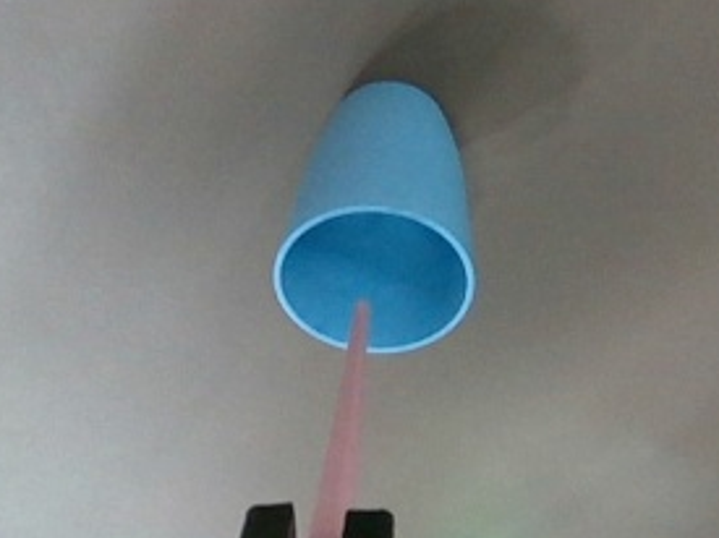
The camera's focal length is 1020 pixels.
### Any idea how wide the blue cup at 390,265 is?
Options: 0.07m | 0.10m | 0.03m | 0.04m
0.07m

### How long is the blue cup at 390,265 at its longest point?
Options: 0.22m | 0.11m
0.11m

